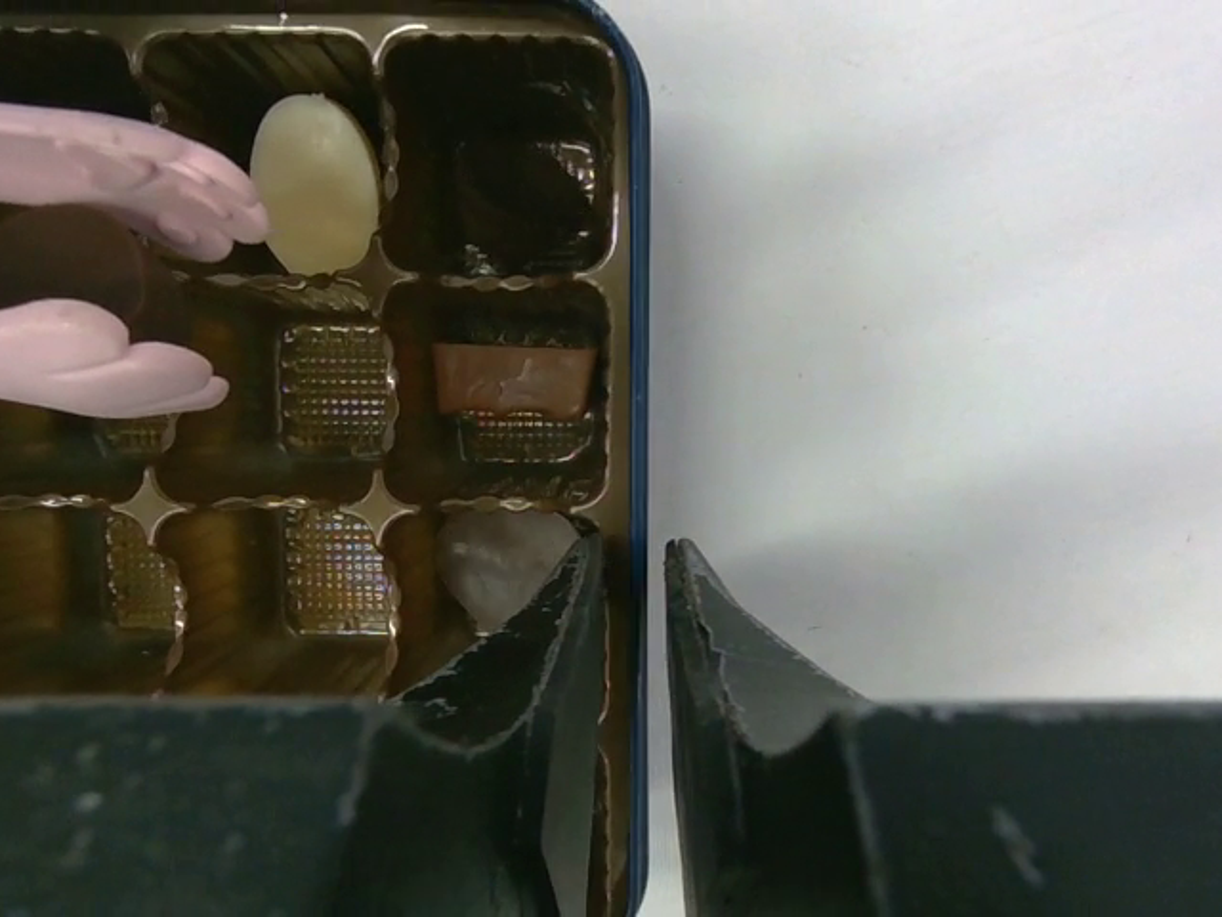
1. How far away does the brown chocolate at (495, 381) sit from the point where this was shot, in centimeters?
About 17.7cm.
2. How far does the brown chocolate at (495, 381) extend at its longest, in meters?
About 0.033m.
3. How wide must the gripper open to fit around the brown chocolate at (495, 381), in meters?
About 0.014m.
